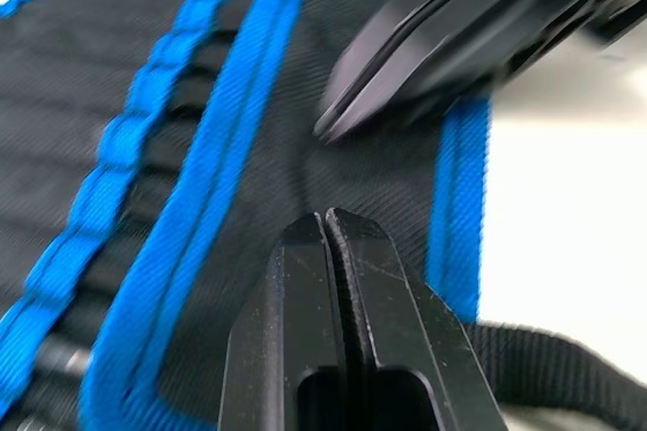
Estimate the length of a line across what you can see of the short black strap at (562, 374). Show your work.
Actual span: about 1.2 cm
Edges: (552, 406), (572, 344)
Span in the image = sqrt((572 - 552)^2 + (406 - 344)^2) = 65 px
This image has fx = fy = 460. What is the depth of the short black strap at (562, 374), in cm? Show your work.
Distance = focal length * actual span / span in the image = 460 * 1.2 / 65 = 8.5 cm
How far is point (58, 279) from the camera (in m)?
0.100
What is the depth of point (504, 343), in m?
0.090
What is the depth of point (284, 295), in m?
0.064
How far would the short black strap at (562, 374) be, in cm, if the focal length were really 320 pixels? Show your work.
Distance = focal length * actual span / span in the image = 320 * 1.2 / 65 = 5.9 cm
